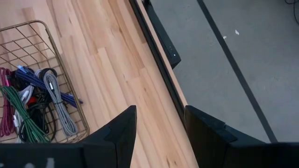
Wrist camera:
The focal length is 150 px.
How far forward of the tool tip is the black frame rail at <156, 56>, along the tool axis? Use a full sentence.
Along where the gripper points, the separation between its tips and the black frame rail at <156, 56> is 15.1 in.

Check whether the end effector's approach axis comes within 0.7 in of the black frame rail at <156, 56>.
No

